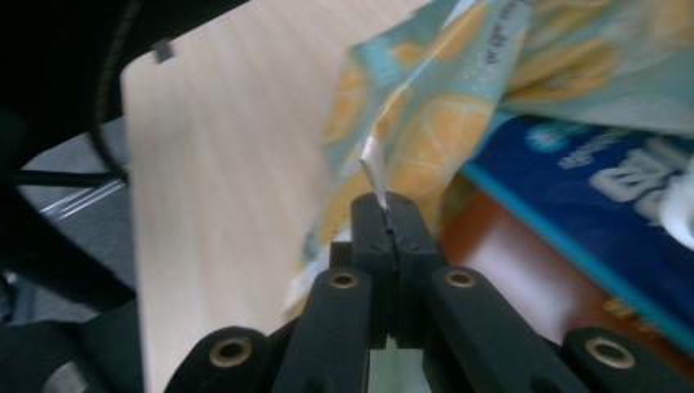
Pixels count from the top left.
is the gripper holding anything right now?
Yes, its tips are pinching the edge of a light teal plastic package.
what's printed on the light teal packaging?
orange citrus slices and some dark text
How far into the scene is the spot at 590,203, counting from the camera?
13.8 centimeters
The bag at 426,123 — depth?
14.9 centimeters
How much is the distance from the spot at 590,203 to the bag at 426,123?
7.1 centimeters
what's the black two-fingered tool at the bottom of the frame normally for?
gripping and picking up objects
